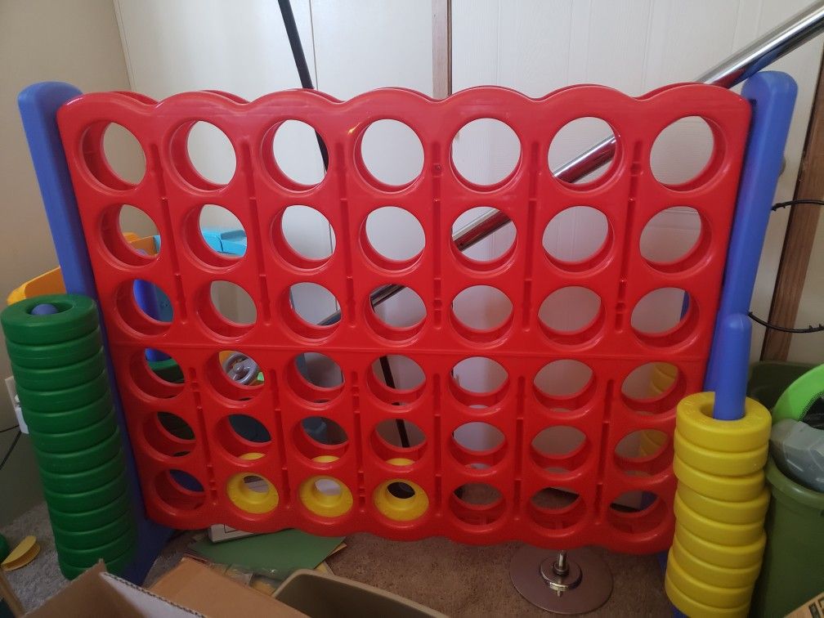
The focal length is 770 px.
(1) Need the green plastic disc at column 55, row 351's length. Use a full sentence.
Solution: A ruler laid along the green plastic disc at column 55, row 351 would read about 0.15 meters.
(2) How long is the yellow plastic disc at column 722, row 429? Use a full sentence.
Solution: At full length, the yellow plastic disc at column 722, row 429 measures close to 0.14 meters.
(3) Out of the plastic toy at column 432, row 282 and the yellow plastic disc at column 722, row 429, which one is the farther away? Use a full sentence.
Solution: Of the pair the plastic toy at column 432, row 282 and the yellow plastic disc at column 722, row 429, the one farther out is the plastic toy.
(4) Give me a length estimate for the plastic toy at column 432, row 282. Use a full sentence.
Solution: Taking its longest dimension, the plastic toy at column 432, row 282 measures about 1.14 meters.
